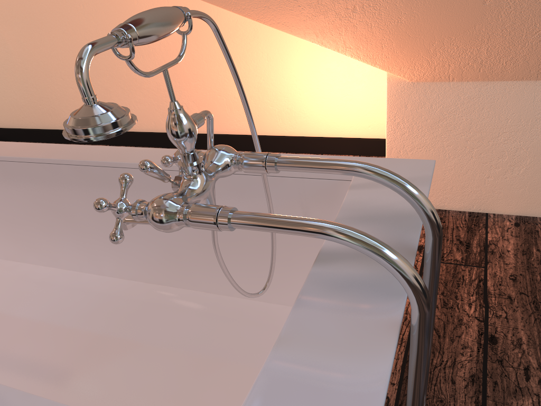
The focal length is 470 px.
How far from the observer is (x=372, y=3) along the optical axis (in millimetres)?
1410

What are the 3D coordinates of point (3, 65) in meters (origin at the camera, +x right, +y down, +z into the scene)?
(-1.78, -1.04, 3.12)

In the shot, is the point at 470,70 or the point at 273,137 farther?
the point at 273,137

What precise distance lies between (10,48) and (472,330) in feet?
10.3

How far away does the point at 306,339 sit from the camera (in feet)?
1.89

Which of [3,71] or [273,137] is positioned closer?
[273,137]

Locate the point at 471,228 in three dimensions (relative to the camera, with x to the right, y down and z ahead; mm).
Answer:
(802, 25, 1868)

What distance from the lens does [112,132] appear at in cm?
44

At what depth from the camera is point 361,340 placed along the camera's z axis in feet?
1.85

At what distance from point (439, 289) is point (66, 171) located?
1.22 m

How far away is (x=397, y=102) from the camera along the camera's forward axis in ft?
5.90

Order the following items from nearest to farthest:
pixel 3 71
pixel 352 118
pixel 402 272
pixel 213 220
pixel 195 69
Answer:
pixel 402 272
pixel 213 220
pixel 352 118
pixel 195 69
pixel 3 71

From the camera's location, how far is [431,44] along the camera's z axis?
152cm

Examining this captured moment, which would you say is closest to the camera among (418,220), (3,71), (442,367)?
(418,220)

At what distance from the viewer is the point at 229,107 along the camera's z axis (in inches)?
107

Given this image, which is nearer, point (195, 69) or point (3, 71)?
point (195, 69)

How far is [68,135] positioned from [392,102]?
1559 mm

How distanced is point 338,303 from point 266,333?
52 centimetres

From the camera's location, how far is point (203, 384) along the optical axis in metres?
1.01

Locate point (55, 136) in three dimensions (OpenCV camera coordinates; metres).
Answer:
(-1.53, -0.61, 3.32)

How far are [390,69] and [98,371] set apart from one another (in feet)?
4.47

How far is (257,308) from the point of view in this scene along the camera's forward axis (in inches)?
46.7

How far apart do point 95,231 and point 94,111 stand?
95 cm
